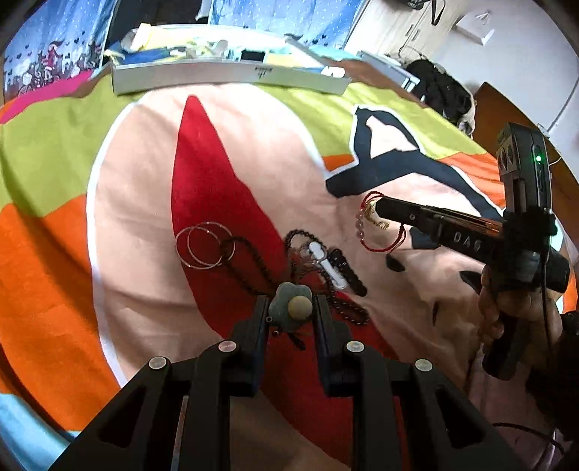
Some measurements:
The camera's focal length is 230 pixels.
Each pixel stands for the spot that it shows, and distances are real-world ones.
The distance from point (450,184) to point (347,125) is 27.2 cm.
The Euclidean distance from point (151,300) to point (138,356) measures 5.2 cm.
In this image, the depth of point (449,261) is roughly 27.0 cm.
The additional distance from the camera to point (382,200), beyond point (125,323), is 7.9 cm.
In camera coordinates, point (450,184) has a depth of 39.2 cm.
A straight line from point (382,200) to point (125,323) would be 22.6 cm long.
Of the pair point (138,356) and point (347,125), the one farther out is point (347,125).
